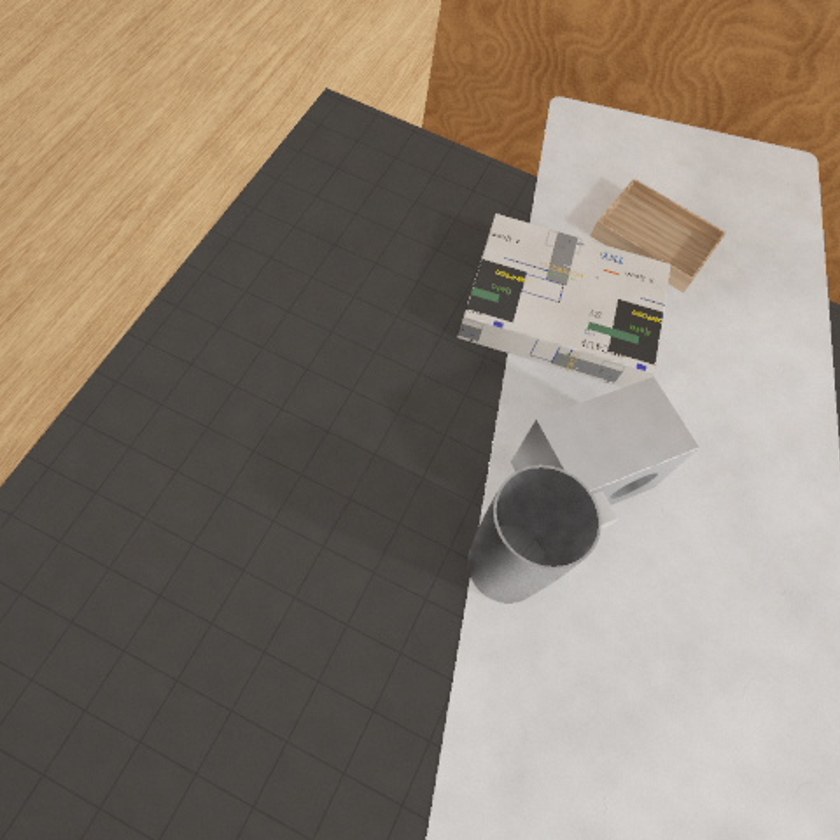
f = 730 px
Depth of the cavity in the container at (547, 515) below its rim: 3.2 inches
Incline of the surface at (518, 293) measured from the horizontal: 0 deg
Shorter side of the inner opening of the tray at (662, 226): 2.1 inches
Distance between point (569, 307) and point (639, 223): 4.9 inches
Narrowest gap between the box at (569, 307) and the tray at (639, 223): 0.3 inches
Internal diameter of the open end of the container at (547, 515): 1.9 inches
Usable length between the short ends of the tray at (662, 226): 3.0 inches
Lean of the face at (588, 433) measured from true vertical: 90 deg
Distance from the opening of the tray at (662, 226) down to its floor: 0.6 inches
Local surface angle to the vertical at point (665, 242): 90 deg
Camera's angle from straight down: 27 deg
